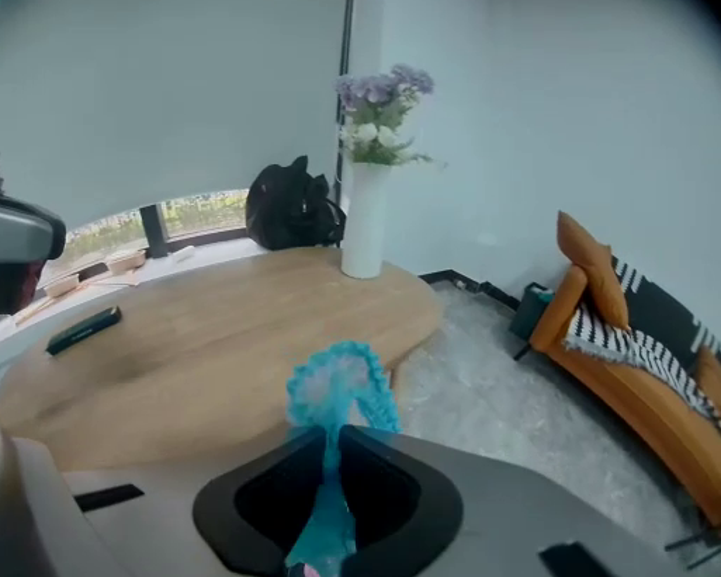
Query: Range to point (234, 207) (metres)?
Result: 0.975 m
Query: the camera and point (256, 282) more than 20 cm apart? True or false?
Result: true
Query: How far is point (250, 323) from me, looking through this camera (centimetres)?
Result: 30.5 cm
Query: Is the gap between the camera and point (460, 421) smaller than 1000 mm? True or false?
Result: true
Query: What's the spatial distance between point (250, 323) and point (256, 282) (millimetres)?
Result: 151 mm
